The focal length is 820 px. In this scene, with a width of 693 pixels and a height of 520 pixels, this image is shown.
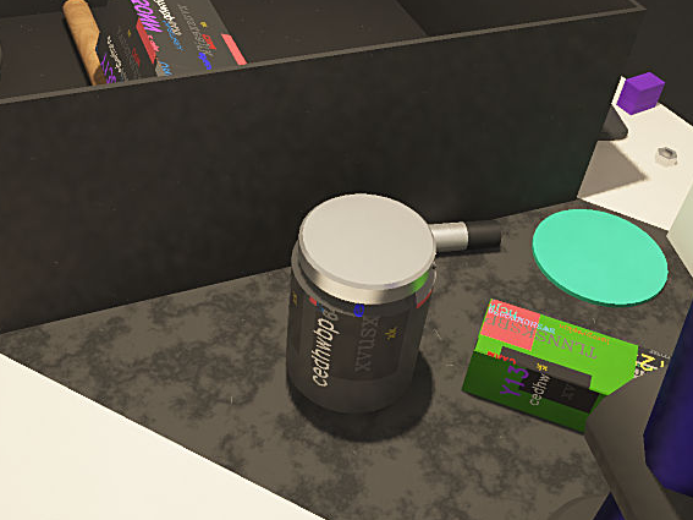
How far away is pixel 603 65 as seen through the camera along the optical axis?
0.578 m

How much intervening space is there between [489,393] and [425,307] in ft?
0.302

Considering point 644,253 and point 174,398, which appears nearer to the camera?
point 174,398

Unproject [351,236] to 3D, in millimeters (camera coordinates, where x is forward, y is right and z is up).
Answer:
(454, 3, 13)

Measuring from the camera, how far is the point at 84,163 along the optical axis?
1.526 feet

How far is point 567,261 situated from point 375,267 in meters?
0.234

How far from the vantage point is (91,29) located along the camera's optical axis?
0.743 meters

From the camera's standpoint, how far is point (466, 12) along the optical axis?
0.761m

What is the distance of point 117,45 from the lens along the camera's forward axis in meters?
0.623

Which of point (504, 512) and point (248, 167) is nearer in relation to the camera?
point (504, 512)

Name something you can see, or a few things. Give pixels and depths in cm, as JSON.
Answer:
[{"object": "block", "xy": [639, 93], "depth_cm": 75.7}, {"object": "battery", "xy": [467, 235], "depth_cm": 60.8}, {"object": "coaster", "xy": [599, 258], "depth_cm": 62.3}, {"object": "jar", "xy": [358, 301], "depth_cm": 43.6}]

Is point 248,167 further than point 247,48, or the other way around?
point 247,48

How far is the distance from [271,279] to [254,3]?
39.2cm

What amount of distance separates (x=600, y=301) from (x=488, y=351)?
135 millimetres

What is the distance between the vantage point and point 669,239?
0.650 meters

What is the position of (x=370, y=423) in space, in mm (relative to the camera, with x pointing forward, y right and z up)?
(506, 15, -100)

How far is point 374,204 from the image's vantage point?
475mm

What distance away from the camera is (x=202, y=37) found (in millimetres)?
603
